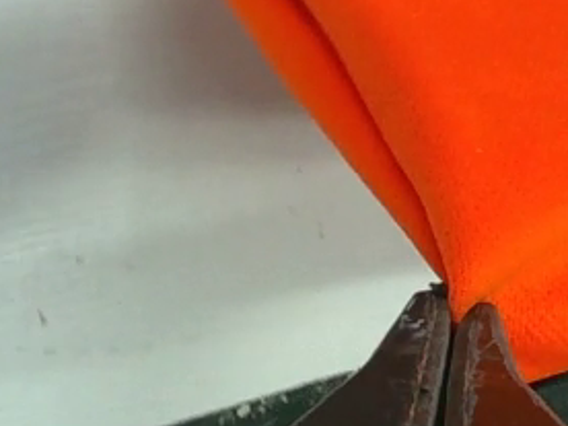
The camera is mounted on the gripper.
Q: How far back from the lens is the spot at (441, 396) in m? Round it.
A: 0.10
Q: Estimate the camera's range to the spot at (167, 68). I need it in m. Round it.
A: 0.25
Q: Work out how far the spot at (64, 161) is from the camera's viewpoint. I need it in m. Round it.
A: 0.25
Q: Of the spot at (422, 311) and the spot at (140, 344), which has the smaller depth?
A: spot at (422, 311)
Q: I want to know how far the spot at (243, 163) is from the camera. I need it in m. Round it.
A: 0.26
